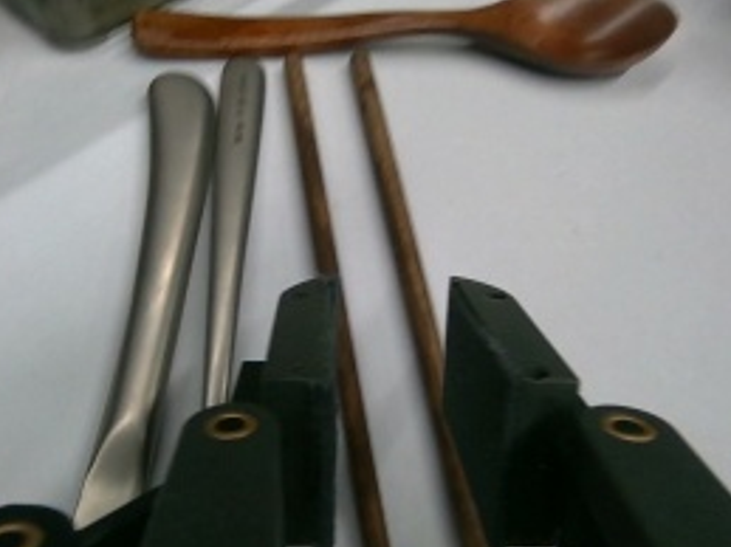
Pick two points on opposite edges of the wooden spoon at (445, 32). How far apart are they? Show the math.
Real span: about 17.6 cm
Opposite edges: (134, 32), (670, 32)
Span in the image = 670 - 134 = 536 px
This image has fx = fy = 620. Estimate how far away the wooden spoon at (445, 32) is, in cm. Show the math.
Depth = focal length * real span / span in the image = 620 * 17.6 / 536 = 20.4 cm
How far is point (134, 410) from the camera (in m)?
0.123
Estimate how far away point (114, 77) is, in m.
0.179
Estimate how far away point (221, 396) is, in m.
0.131
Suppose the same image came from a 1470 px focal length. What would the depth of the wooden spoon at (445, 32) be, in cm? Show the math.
Depth = focal length * real span / span in the image = 1470 * 17.6 / 536 = 48.3 cm
